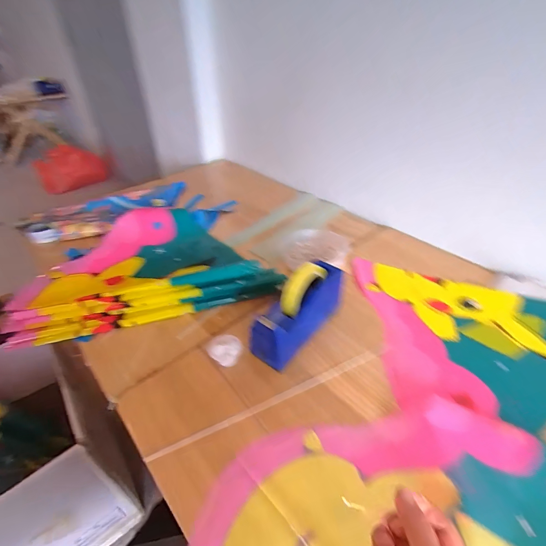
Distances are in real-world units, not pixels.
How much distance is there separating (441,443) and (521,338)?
0.974ft

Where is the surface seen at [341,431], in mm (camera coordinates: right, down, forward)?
(98, 230, 451)

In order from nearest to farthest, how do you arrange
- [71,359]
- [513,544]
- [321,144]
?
[513,544], [71,359], [321,144]

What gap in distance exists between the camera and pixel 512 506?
14.61 inches

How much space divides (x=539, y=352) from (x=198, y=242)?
0.767 meters

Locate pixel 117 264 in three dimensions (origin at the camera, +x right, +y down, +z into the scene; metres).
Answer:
(-0.376, -0.020, 0.757)

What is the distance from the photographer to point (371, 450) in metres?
0.426

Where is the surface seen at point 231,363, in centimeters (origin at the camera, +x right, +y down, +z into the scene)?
(-7.1, 15.5, 53.3)

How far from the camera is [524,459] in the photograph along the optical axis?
0.399m

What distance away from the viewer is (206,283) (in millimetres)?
641

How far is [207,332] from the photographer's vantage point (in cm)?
59.1

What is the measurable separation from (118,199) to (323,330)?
0.829 metres

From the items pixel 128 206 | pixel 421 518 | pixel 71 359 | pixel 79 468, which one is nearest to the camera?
pixel 421 518

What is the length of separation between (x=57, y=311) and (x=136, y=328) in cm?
16.5

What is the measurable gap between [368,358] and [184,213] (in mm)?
628

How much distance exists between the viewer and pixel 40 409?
0.780 metres

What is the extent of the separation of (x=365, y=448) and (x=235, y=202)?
2.567 ft

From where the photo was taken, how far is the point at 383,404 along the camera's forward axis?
47.6 centimetres

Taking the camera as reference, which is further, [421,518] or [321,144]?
[321,144]

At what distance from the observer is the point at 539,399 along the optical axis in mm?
479

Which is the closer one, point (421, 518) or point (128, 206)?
point (421, 518)

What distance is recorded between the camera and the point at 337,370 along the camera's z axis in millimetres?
524

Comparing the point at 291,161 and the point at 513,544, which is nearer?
the point at 513,544
